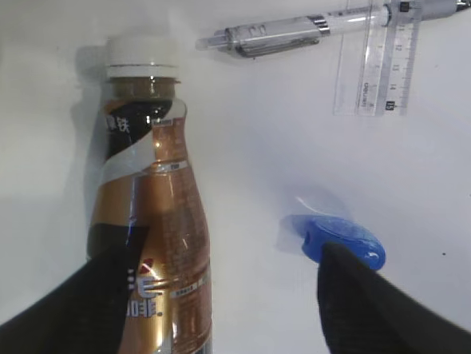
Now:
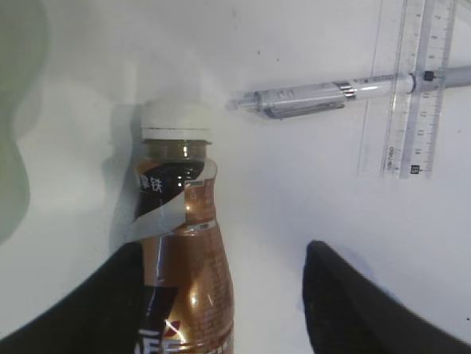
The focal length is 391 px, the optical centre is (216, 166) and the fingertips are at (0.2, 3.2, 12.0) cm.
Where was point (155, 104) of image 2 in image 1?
[118, 40]
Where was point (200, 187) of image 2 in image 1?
[169, 126]
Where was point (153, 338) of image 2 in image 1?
[128, 275]
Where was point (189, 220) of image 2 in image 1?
[159, 159]
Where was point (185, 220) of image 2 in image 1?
[155, 160]
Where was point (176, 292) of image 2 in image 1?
[148, 230]
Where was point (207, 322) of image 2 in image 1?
[181, 259]
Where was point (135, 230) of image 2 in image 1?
[105, 172]
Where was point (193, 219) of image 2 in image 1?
[163, 159]
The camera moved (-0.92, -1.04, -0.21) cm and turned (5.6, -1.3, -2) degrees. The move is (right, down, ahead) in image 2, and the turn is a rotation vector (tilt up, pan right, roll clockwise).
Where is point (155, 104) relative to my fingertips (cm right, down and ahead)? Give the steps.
Match in image 1: (118, 40)
Lens distortion: small
Without the rotation = (118, 40) rotated by (-5.6, 1.3, 2) degrees = (133, 79)
Disparity in y = 79 - 104 = -25 px
Pixels from centre = 79 - 166 = -87 px
Depth = (focal length * move down - pixels from centre * move ahead) / disparity = (391 * (-1.04) - (-87) * (-0.21)) / (-25) = (-406.64 - 18.27) / (-25) = -424.91 / (-25) = 17.0 cm
Right of the camera = (x - centre x) * depth / focal length = (155 - 216) * 17.0 / 391 = -2.7 cm
Down from the camera = (y - centre y) * depth / focal length = (104 - 166) * 17.0 / 391 = -2.7 cm
Offset = (right, down, depth) - fingertips = (-2.7, -2.7, 17.0) - (0.2, 3.2, 12.0) = (-2.9, -5.9, 5.0) cm
If I closed now, would that point be between the fingertips? no
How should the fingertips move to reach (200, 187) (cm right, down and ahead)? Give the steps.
Match in image 1: (169, 126)
Lens distortion: small
Without the rotation = (169, 126) rotated by (-5.6, 1.3, 2) degrees = (179, 163)
Disparity in y = 163 - 187 = -24 px
Pixels from centre = 163 - 166 = -3 px
Depth = (focal length * move down - pixels from centre * move ahead) / disparity = (391 * (-1.04) - (-3) * (-0.21)) / (-24) = (-406.64 - 0.63) / (-24) = -407.27 / (-24) = 17.0 cm
Right of the camera = (x - centre x) * depth / focal length = (200 - 216) * 17.0 / 391 = -0.7 cm
Down from the camera = (y - centre y) * depth / focal length = (187 - 166) * 17.0 / 391 = 0.9 cm
Offset = (right, down, depth) - fingertips = (-0.7, 0.9, 17.0) - (0.2, 3.2, 12.0) = (-0.9, -2.3, 5.0) cm
If I closed now, would that point be between the fingertips? no
